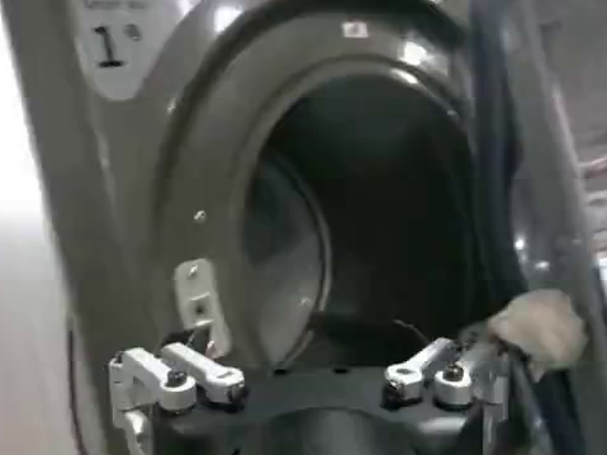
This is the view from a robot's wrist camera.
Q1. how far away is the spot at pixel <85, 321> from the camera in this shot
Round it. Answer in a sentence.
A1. The camera depth at the spot at pixel <85, 321> is 13 inches.

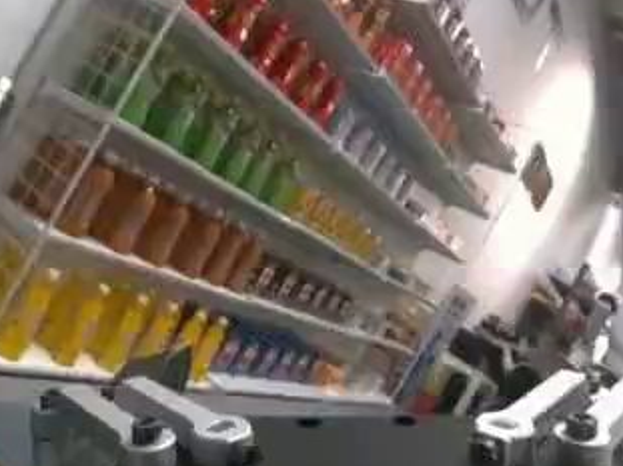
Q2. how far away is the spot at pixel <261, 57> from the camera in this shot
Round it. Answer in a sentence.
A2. The camera depth at the spot at pixel <261, 57> is 66 inches.

